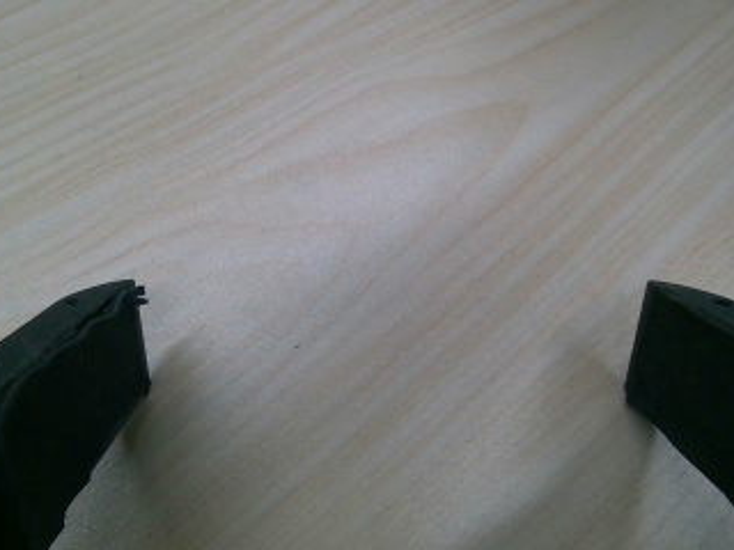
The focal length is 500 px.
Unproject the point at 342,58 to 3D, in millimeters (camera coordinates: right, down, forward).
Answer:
(-7, -59, 135)

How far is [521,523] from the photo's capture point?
88 millimetres

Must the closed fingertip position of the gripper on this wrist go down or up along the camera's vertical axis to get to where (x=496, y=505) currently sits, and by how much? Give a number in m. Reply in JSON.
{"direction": "down", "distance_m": 0.033}

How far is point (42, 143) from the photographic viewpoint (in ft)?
0.40

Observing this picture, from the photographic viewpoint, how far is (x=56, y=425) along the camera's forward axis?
6.1 cm

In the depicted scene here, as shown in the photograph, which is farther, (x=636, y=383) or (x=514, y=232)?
(x=514, y=232)

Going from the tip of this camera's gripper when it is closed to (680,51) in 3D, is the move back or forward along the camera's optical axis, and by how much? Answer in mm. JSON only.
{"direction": "forward", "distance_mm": 26}

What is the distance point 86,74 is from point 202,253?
6.8 centimetres

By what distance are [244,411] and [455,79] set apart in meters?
0.10

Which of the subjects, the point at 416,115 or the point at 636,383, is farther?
the point at 416,115

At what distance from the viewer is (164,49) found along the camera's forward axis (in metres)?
0.14

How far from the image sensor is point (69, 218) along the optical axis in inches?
4.38

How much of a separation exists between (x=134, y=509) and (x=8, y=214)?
74 mm

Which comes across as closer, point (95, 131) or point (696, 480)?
point (696, 480)

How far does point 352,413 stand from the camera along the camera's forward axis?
0.10 m

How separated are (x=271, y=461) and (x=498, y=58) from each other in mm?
117

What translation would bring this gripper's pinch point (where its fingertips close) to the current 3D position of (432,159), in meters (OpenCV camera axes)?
(0.011, -0.036, 0.007)

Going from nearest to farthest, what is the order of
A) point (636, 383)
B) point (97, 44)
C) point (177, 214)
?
point (636, 383)
point (177, 214)
point (97, 44)

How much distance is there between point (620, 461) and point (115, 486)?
9.2cm

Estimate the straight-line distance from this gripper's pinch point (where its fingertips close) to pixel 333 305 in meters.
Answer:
0.01

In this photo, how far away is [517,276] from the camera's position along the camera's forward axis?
4.27 inches

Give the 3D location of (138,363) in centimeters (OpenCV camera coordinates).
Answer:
(-3.8, 1.5, 8.1)

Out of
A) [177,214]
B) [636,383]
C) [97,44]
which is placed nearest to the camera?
[636,383]

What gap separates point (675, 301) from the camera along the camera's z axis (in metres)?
0.08

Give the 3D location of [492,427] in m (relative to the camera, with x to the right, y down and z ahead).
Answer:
(0.023, 0.029, 0.095)

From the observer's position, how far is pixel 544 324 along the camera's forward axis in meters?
0.10

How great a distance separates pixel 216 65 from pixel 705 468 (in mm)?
138
